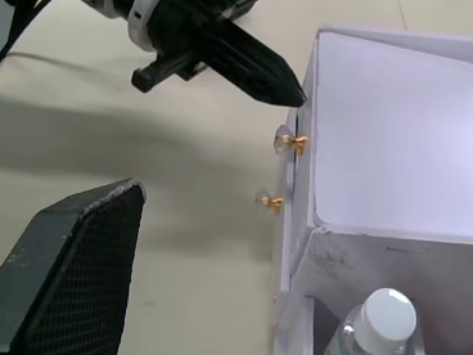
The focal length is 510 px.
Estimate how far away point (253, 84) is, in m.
0.304
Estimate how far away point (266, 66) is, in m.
0.304
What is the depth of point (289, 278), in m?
0.266
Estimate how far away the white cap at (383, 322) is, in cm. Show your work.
True size ≈ 2.7 cm
Opposite edges: (363, 347), (405, 297)
Size in pixels = √((405 - 363)² + (347 - 297)²) = 65 px
Depth = focal length × true size / size in pixels = 510 × 2.7 / 65 = 21.2 cm
